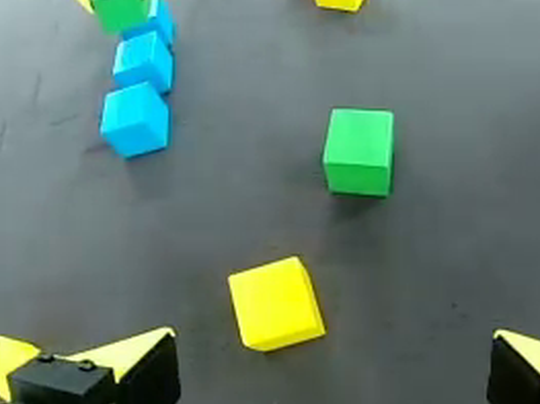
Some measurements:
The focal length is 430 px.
The width across the green cube at (356,158) works out to 2.9 cm.
From the lens, the yellow cube at (278,312) is about 16.3 cm away.
